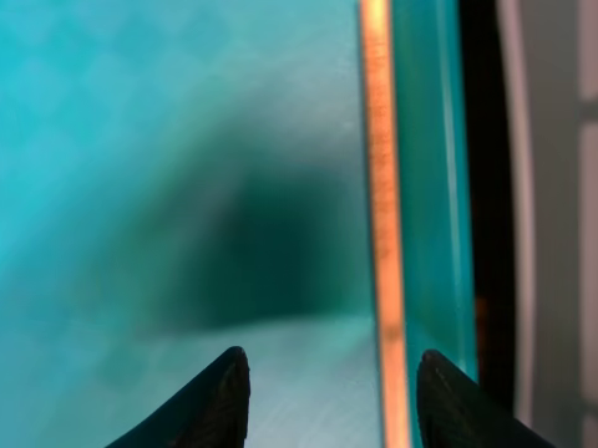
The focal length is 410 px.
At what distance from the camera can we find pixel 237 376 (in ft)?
0.285

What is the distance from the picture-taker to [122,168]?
116mm

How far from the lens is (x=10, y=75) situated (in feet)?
0.372

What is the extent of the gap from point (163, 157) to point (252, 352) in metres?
0.062

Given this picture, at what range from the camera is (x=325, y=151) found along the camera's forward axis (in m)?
0.116

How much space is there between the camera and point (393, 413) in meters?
0.123

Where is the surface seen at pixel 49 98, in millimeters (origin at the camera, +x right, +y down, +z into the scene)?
(-67, -34, 114)

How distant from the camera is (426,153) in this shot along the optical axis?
109 mm

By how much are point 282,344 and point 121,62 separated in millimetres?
91

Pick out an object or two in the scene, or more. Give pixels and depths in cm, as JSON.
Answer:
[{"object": "chopstick", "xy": [380, 187], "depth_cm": 11.6}, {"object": "teal tray", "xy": [123, 148], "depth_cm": 11.5}]

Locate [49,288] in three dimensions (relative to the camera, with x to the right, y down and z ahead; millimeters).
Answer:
(-70, 18, 119)

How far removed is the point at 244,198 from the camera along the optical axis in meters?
0.117

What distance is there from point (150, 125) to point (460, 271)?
0.308 ft

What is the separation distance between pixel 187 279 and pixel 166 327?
0.62 inches

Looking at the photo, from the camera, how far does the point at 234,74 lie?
113mm
